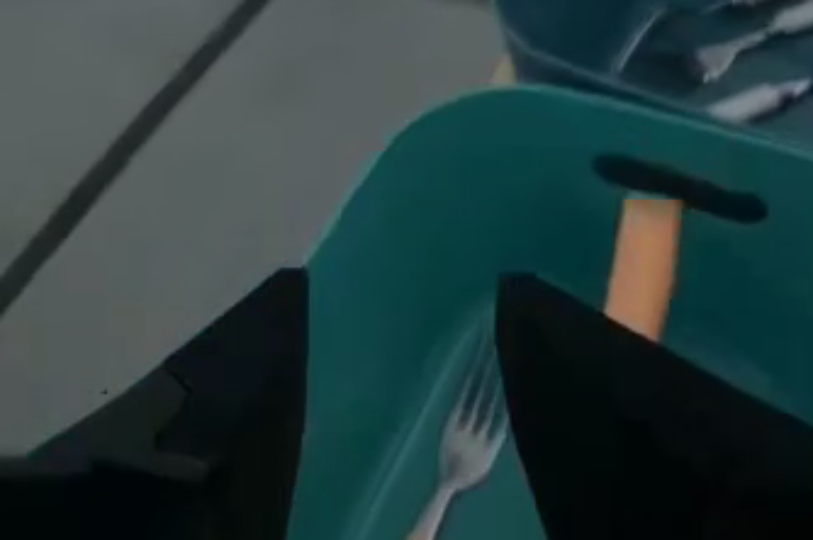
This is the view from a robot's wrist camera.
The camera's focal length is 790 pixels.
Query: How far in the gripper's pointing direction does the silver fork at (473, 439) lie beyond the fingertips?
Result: about 171 millimeters
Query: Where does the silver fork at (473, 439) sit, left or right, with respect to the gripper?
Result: right
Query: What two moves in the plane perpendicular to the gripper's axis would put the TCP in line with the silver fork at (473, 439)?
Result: right 41 millimeters and down 155 millimeters
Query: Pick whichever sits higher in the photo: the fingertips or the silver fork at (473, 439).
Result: the fingertips
